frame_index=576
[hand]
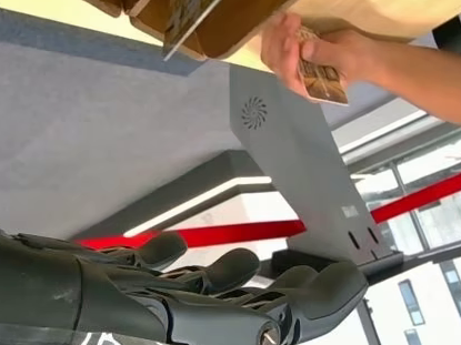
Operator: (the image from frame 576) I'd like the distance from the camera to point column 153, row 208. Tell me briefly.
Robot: Depth: 13.1 feet.
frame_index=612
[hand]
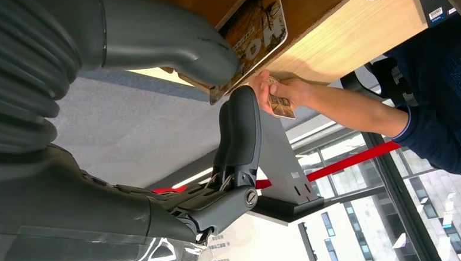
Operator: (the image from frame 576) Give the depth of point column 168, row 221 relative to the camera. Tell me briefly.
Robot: 12.8 feet or so.
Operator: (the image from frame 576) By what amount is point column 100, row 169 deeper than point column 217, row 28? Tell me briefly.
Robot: Just about 9.7 feet.
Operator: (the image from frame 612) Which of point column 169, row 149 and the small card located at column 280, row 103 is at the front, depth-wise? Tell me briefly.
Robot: The small card located at column 280, row 103, it seems.
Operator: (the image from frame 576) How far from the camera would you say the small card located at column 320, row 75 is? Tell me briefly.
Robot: Around 1.4 feet.
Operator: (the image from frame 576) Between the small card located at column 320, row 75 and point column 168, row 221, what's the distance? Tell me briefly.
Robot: My estimate is 11.7 feet.
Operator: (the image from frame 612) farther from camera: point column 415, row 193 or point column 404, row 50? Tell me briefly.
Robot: Point column 415, row 193 is further away.
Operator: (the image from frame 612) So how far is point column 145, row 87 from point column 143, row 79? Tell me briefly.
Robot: Around 0.3 feet, point to point.
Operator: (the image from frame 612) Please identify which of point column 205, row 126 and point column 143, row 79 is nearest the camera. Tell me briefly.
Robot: Should be point column 143, row 79.
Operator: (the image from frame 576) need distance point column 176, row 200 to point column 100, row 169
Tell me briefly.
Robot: Best guess: 2.8 feet.
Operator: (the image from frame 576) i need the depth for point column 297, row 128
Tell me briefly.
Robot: I'd say 4.3 feet.
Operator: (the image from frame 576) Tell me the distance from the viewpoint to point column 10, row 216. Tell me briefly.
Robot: Depth: 11.9 feet.
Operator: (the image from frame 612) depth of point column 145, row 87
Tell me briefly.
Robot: 5.8 feet from the camera.
